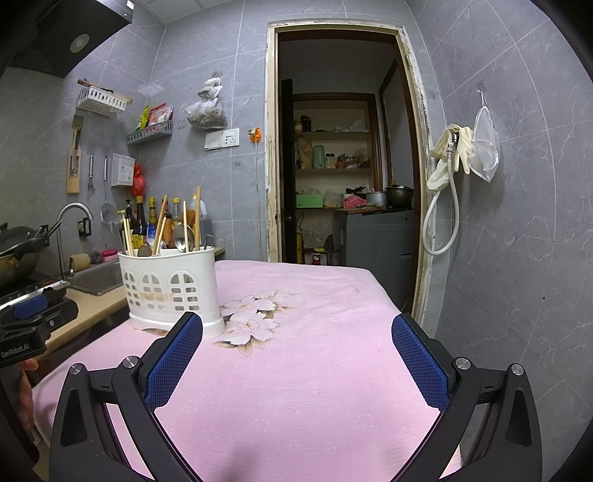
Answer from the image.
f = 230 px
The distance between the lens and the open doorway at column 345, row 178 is 218.8 cm.
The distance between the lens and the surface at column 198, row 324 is 10.1 cm.
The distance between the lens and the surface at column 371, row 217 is 128.6 cm.
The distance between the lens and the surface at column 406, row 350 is 8.6 cm.
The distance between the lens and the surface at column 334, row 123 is 209.8 cm.
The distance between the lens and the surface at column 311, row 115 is 210.9 cm.
